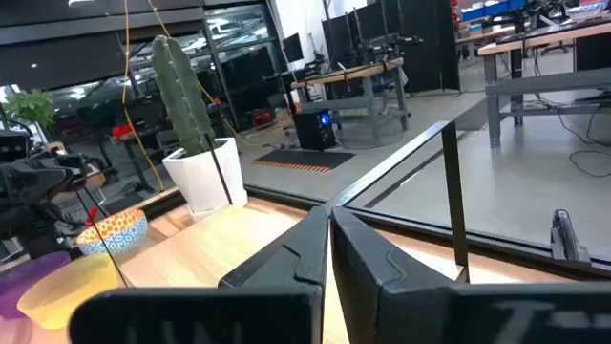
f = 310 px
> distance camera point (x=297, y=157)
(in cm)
It's roughly 389.1 cm from the lens.
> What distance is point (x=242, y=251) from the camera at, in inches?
It's 15.4 in away.
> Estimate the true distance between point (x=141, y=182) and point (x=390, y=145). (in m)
approx 2.886 m
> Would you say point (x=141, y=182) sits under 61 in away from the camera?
No
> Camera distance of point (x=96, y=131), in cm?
394.4 cm or so.
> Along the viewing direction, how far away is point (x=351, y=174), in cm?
It's 293.2 cm away.
